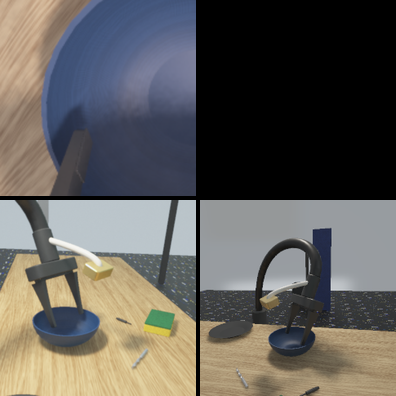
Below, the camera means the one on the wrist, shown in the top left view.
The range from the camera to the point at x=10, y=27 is 21 cm.
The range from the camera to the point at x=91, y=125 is 19 cm.
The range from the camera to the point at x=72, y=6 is 19 cm.
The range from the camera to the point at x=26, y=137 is 23 cm.
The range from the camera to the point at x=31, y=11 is 20 cm.
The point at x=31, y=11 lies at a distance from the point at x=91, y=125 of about 9 cm.
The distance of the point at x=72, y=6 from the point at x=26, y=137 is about 11 cm.
